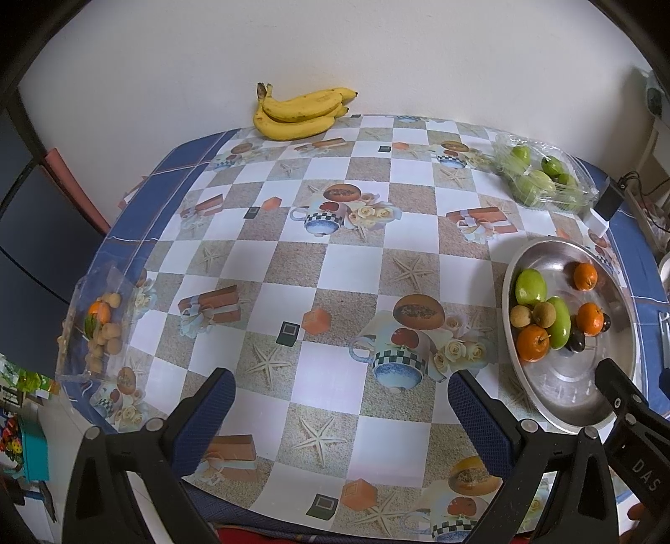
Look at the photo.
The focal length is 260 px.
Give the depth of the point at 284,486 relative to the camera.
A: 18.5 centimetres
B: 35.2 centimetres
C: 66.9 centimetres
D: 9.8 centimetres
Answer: A
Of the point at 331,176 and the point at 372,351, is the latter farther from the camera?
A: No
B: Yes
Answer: A
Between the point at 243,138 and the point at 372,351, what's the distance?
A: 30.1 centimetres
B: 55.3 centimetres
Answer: B
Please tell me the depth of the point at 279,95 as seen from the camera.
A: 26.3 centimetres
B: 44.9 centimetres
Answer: B
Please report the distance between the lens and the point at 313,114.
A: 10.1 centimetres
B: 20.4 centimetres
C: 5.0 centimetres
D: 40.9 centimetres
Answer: D
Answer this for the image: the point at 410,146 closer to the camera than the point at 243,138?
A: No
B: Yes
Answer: B
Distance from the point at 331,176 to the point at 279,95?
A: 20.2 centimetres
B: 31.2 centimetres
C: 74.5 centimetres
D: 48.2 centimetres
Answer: B
